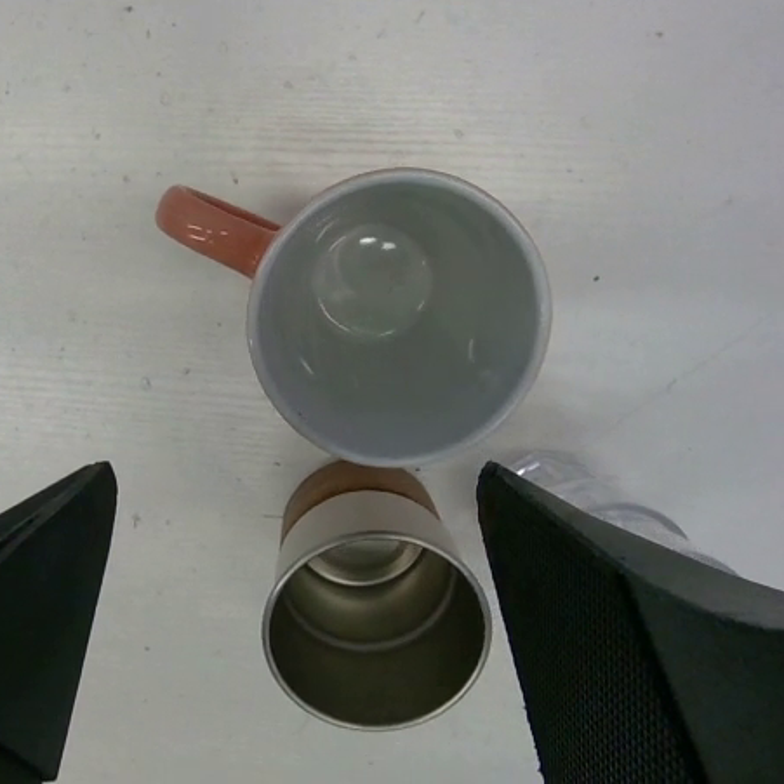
<question>In top-left-origin pixel coordinates, is the y of the metal cup minus the y of the salmon-pink mug negative or positive?</question>
<answer>positive</answer>
<question>To come at the salmon-pink mug from its side facing away from the gripper, should you approach it from its left or right, in the camera's view?</question>
<answer>right</answer>
<question>From the camera's perspective, should a hand pushing the salmon-pink mug sideways toward the gripper start on its right or left side?</question>
<answer>right</answer>
